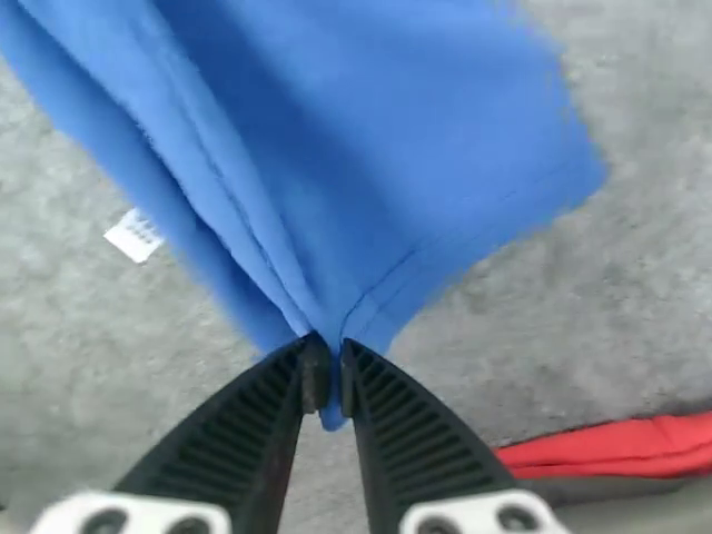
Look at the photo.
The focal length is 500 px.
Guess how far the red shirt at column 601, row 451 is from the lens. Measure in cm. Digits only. 22.1
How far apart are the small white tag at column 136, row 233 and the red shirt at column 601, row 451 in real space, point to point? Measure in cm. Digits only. 21.1
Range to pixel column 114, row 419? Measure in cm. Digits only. 19.9
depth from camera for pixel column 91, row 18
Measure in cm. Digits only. 14.4
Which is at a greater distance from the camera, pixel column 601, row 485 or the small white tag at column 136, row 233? pixel column 601, row 485
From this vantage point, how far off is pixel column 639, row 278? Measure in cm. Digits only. 20.8
